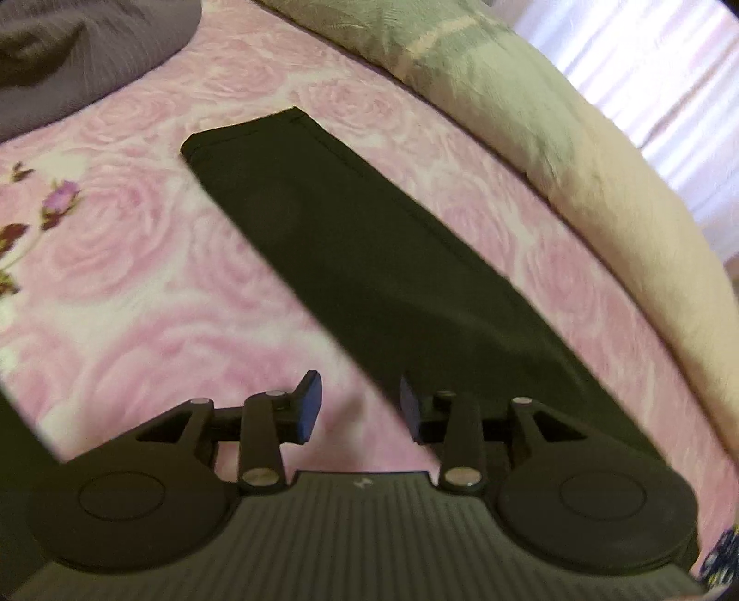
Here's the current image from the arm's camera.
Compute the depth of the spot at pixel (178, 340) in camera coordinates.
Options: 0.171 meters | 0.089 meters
0.171 meters
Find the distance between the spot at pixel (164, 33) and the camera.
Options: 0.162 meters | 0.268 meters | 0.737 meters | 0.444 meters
0.268 meters
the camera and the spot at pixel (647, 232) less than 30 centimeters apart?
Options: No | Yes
No
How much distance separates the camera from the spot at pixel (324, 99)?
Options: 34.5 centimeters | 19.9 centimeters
34.5 centimeters
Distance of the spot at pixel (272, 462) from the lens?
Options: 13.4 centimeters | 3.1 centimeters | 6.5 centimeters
6.5 centimeters
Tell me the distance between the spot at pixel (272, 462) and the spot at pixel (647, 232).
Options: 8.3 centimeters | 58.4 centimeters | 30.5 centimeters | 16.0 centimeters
58.4 centimeters
